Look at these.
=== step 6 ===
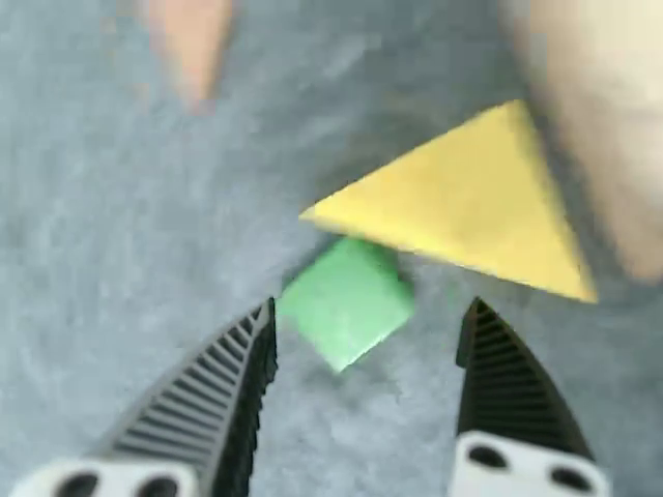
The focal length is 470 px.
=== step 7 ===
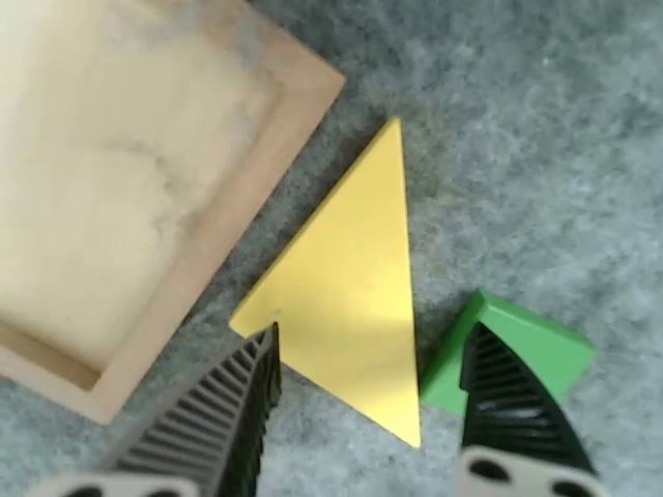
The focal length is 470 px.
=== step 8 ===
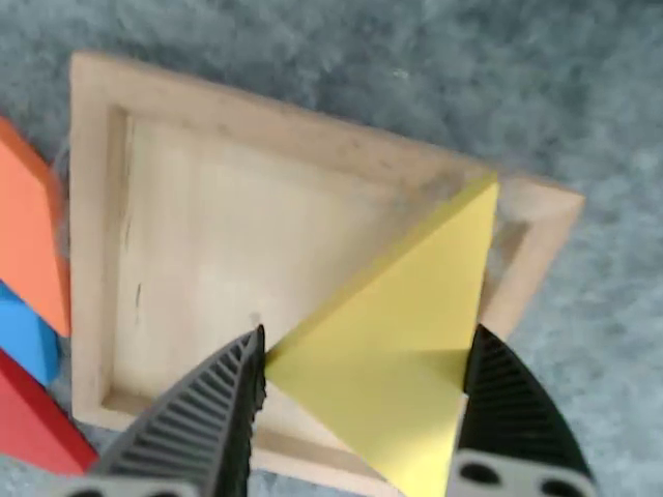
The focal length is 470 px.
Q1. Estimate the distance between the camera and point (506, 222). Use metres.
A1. 0.116m

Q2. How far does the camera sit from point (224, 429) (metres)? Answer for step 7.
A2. 0.086m

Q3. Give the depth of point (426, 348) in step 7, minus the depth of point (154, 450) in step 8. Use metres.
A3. 0.064m

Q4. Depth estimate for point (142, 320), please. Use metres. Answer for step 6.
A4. 0.178m

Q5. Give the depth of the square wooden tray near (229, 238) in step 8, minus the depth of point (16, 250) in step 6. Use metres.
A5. -0.048m

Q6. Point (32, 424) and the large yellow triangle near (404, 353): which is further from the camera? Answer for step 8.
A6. point (32, 424)

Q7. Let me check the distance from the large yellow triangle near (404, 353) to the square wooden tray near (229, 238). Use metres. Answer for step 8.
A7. 0.057m

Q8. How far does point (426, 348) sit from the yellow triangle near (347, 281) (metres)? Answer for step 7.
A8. 0.038m

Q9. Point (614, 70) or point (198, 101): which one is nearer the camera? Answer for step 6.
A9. point (614, 70)

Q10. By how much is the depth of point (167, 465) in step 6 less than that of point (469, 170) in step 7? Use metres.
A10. 0.042m

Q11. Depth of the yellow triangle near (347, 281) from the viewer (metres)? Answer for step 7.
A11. 0.126m

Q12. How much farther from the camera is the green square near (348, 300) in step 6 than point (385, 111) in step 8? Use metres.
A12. 0.041m

